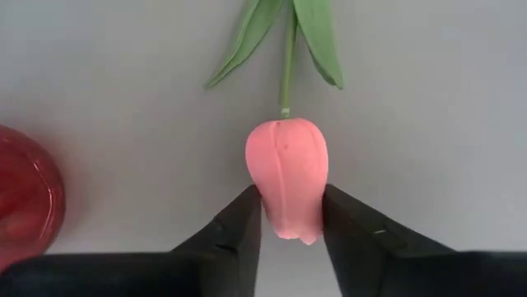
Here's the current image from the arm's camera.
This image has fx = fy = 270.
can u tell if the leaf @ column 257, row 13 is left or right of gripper Left.
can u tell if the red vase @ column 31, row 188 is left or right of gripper Left.
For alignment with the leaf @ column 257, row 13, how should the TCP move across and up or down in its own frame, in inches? Left by 0.5 inches, up by 2.7 inches.
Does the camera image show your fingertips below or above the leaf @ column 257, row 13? Below.
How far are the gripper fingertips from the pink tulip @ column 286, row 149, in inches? Approx. 1.1 inches.
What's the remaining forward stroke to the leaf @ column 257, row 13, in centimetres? Approx. 2.6 centimetres.
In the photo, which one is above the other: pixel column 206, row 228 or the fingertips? The fingertips.
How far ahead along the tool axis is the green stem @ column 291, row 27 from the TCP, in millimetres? Approx. 25 millimetres.
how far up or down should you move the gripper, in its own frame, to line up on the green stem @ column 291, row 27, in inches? Up by 2.5 inches.
